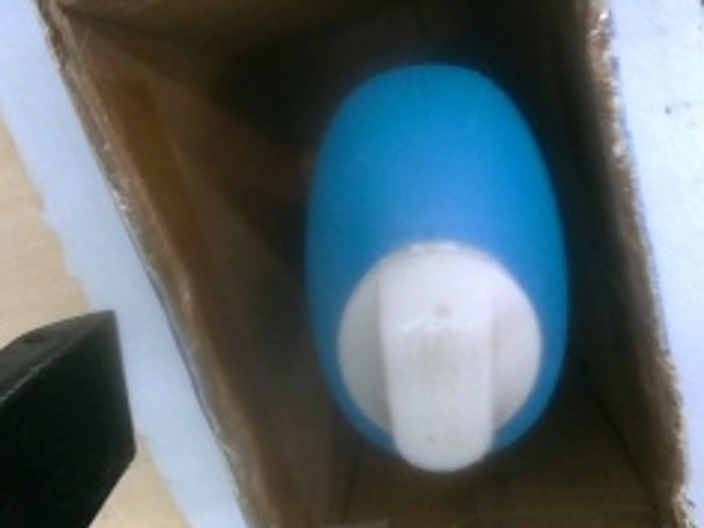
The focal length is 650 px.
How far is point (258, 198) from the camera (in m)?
0.208
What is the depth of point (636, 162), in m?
0.273
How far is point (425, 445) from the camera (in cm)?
10.0
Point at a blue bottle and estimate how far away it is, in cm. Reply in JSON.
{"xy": [437, 269], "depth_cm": 10.3}
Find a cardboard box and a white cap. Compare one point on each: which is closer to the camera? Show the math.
Cardboard box: at (219, 123), depth ~ 19.3 cm
White cap: at (437, 326), depth ~ 9.7 cm
Comparison: 9.7 < 19.3
Answer: white cap
